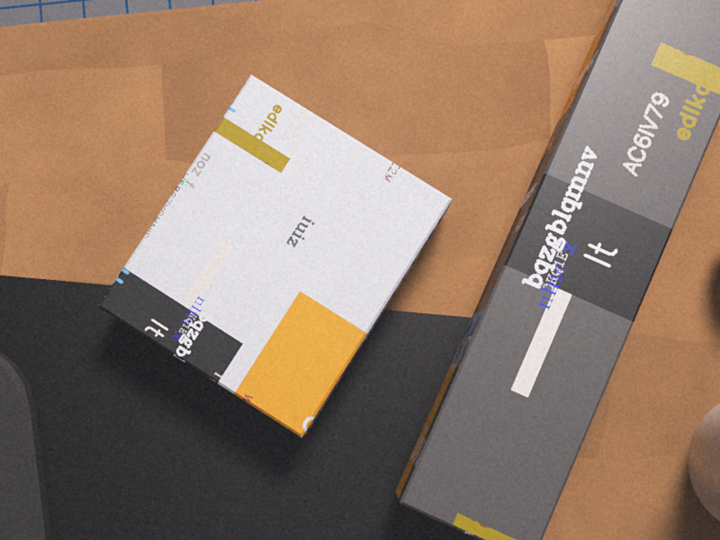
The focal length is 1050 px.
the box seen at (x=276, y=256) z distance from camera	12.8in
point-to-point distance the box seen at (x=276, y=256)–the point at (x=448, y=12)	4.3in
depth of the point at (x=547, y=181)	12.5in
